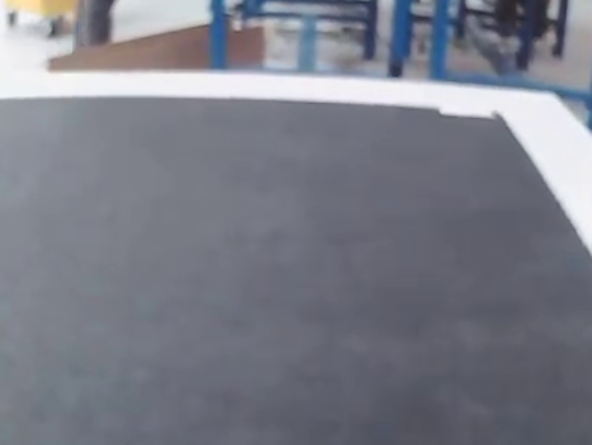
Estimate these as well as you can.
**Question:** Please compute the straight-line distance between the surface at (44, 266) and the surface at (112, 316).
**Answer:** I get 0.091 meters.

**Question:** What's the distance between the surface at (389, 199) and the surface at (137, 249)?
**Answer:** I'd say 0.229 meters.

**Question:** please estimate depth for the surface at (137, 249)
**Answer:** It's roughly 0.605 meters from the lens.

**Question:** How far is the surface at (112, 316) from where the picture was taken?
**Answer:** The depth is 0.518 meters.

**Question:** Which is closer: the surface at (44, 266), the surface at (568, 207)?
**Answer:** That's the surface at (44, 266).

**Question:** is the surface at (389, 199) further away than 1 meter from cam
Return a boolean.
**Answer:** false

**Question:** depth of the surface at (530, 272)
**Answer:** I'd estimate 0.603 meters.

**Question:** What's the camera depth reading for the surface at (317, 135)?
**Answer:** About 0.870 meters from the camera.

